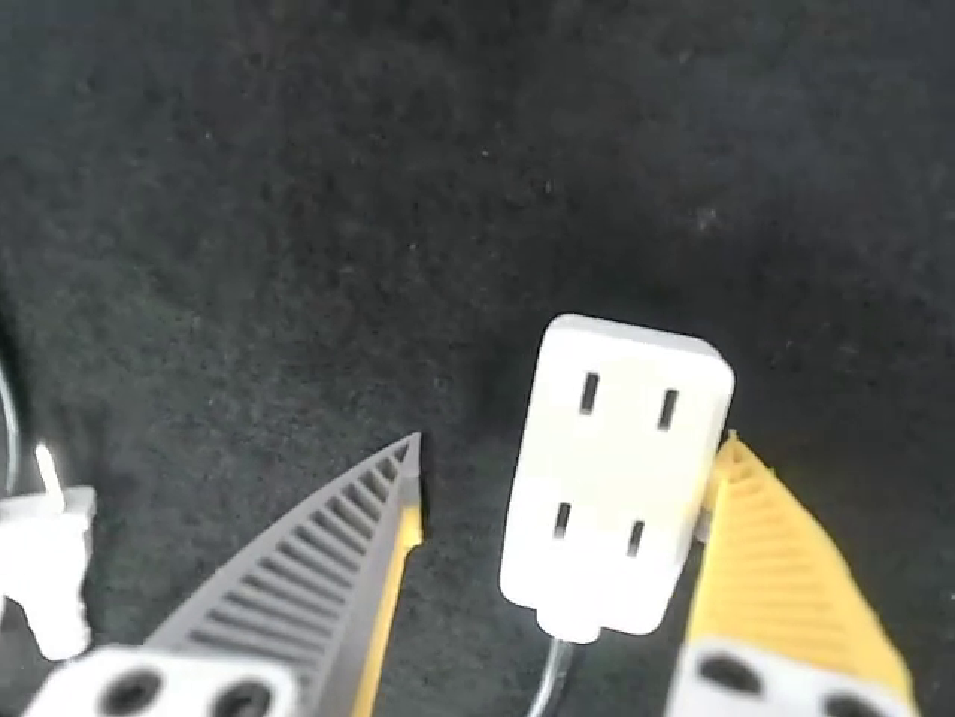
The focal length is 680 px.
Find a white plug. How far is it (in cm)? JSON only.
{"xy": [45, 574], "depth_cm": 15.1}
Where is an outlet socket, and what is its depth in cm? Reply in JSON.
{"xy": [621, 465], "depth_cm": 11.4}
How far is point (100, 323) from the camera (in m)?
0.145
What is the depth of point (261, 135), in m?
0.131
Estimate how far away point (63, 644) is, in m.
0.158
